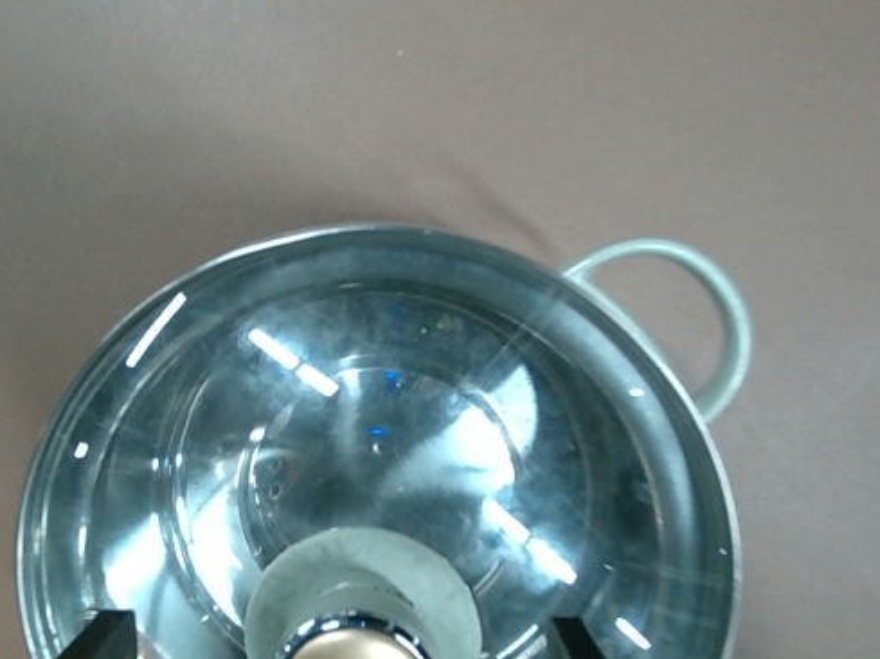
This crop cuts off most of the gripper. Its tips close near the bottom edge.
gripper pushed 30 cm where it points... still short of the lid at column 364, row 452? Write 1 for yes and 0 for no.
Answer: 0
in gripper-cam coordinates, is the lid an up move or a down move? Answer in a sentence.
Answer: For the fingers to point right at the lid, the wrist-cam view says move up.
